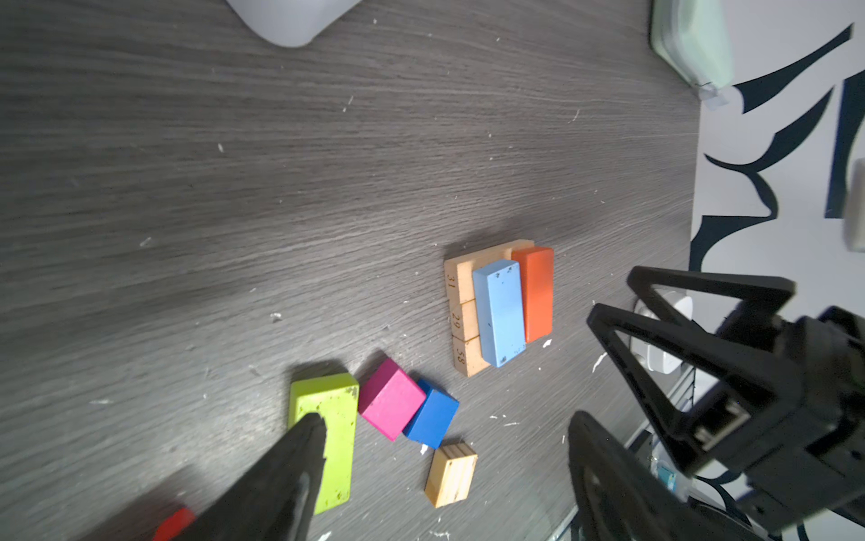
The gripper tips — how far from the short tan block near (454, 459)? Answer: About 13 centimeters.
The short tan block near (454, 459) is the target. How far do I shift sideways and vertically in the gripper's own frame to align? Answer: 1 centimeter to the right, 12 centimeters down.
